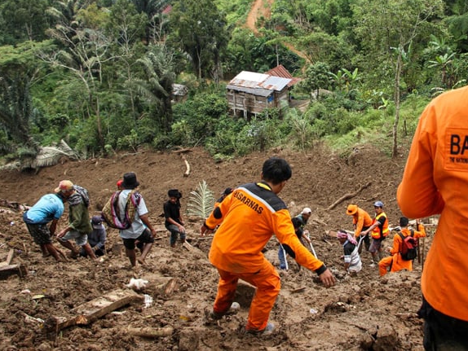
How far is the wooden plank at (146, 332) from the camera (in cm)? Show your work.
Endpoints: (126, 333), (173, 331)
True size ≈ 38.2 cm
Apparent size = √((173 - 126)² + (333 - 331)²) = 47 px
Focal length ≈ 490 px
Distance = focal length × true size / apparent size = 490 × 38.2 / 47 = 398.3 cm
